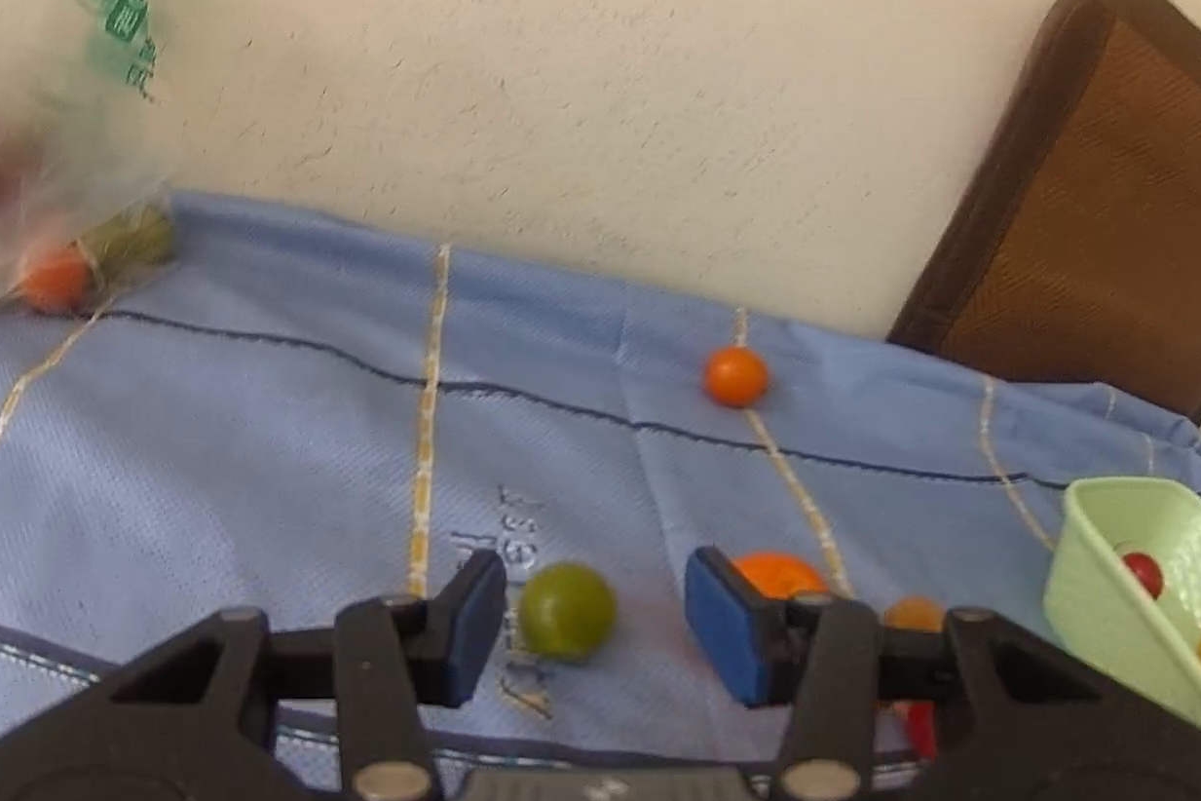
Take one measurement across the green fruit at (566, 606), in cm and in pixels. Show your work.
Physical size ~ 2.8 cm
Edge pixels: (561, 662), (571, 562)
Size in pixels = sqrt((571 - 561)**2 + (662 - 562)**2) = 100 px
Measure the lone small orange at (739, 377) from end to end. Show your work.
Physical size ~ 3.4 cm
Edge pixels: (702, 377), (770, 377)
Size in pixels = 770 - 702 = 68 px
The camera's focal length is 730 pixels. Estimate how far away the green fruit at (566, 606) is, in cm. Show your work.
Distance = focal length * physical size / size in pixels = 730 * 2.8 / 100 = 20.4 cm
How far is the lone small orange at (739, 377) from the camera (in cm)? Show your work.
Distance = focal length * physical size / size in pixels = 730 * 3.4 / 68 = 36.5 cm
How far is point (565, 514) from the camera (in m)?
0.248
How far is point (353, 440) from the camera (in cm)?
24.4
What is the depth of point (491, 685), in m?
0.183
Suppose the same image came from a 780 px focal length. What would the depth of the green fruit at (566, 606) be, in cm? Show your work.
Distance = focal length * physical size / size in pixels = 780 * 2.8 / 100 = 21.8 cm
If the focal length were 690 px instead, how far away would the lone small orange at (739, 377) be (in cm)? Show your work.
Distance = focal length * physical size / size in pixels = 690 * 3.4 / 68 = 34.5 cm
